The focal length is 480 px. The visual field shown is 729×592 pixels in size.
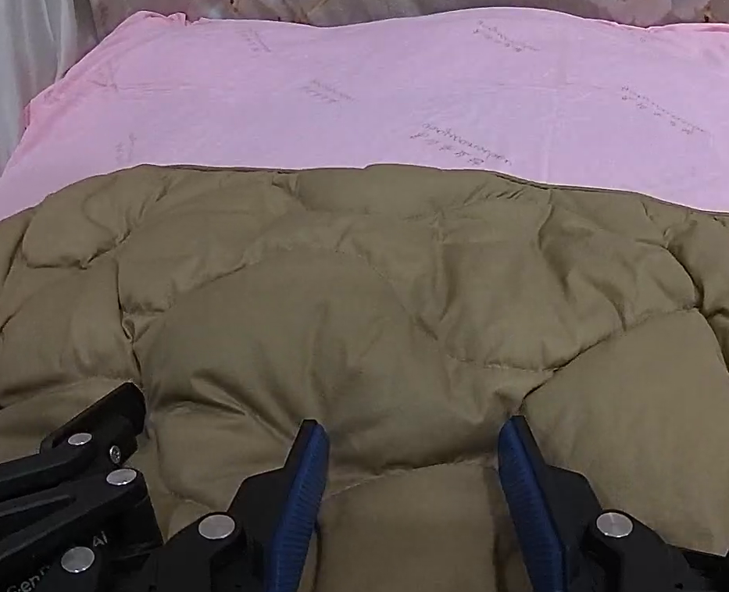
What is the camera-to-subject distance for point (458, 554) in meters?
0.09

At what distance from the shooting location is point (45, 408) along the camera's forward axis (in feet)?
0.46

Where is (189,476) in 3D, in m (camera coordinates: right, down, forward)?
(-0.047, 0.047, 0.116)

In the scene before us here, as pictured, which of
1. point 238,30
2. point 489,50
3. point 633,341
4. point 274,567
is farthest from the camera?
point 238,30

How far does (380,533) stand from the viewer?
0.10m

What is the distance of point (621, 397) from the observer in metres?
0.10

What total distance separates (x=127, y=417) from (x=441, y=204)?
0.436 feet

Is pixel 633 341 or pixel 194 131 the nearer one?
pixel 633 341

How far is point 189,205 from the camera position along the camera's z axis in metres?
0.21

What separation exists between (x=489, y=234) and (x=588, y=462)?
0.292ft

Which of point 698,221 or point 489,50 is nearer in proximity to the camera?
point 698,221

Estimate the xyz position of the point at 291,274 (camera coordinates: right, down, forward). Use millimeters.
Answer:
(-22, -7, 146)

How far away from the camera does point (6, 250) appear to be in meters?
0.21

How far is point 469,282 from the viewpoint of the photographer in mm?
143

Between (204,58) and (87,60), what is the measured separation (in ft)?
0.80

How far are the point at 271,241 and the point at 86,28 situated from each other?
2.693 ft

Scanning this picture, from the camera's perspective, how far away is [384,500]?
105 millimetres
